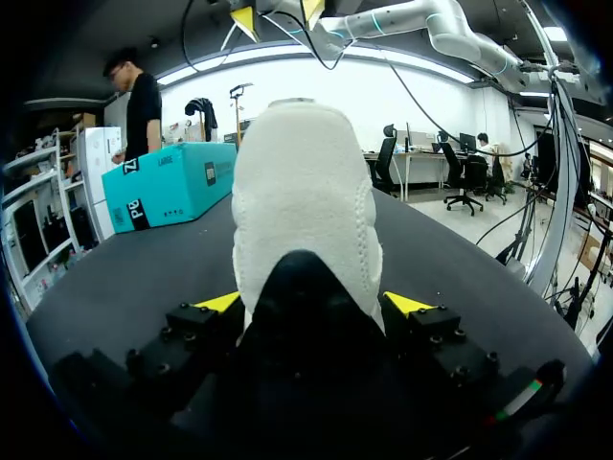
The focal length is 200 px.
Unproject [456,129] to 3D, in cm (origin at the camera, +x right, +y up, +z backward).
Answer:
(299.5, 196.8, -301.1)

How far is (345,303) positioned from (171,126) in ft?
13.235

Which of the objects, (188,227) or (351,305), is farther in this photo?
(188,227)

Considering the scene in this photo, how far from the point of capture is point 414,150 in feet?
9.275

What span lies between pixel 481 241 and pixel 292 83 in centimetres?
337.3

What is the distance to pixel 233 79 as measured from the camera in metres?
2.512

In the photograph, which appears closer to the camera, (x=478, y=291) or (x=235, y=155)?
(x=478, y=291)

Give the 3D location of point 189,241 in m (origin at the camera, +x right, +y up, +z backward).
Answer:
(-0.184, -0.024, -0.265)

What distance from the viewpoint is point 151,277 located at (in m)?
0.174

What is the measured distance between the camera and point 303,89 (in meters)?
2.705

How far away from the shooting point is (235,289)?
6.28 inches

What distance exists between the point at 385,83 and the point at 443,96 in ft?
4.531

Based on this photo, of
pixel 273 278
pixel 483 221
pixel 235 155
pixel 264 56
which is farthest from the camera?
pixel 264 56

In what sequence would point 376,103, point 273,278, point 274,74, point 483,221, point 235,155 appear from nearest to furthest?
point 273,278
point 235,155
point 483,221
point 274,74
point 376,103

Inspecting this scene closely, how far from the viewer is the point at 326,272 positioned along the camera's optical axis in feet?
0.198

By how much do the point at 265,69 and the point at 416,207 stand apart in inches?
125.58

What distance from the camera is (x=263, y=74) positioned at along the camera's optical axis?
100.38 inches

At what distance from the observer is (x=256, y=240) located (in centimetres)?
6.2

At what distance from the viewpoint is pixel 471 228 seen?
177.6cm

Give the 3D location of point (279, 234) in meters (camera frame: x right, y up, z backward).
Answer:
(-0.010, -0.003, -0.061)

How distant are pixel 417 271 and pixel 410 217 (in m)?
0.144

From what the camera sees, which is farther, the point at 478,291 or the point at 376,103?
the point at 376,103

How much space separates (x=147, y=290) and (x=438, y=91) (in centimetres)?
462.3
